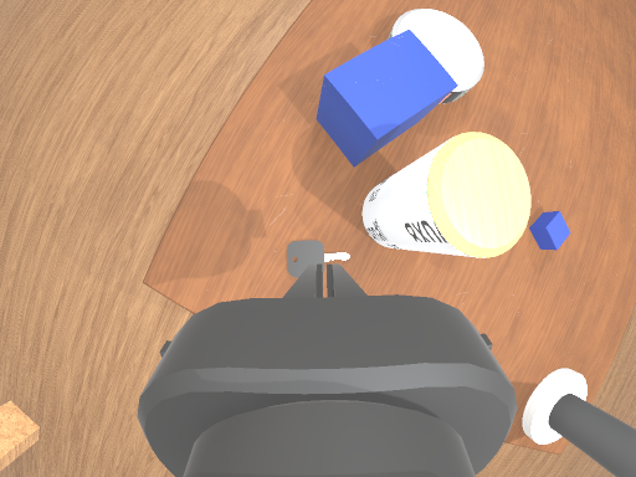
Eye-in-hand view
[request] Estimate the camera's range to the block at [380, 95].
A: 8.7 cm
B: 17.3 cm
[reply] B
[request] Estimate the camera's range to the key at [308, 255].
A: 24.2 cm
B: 88.1 cm
C: 46.1 cm
D: 12.7 cm
[reply] A
[request] Estimate the camera's range to the can at [454, 200].
A: 2.5 cm
B: 11.5 cm
C: 6.9 cm
D: 4.1 cm
[reply] B
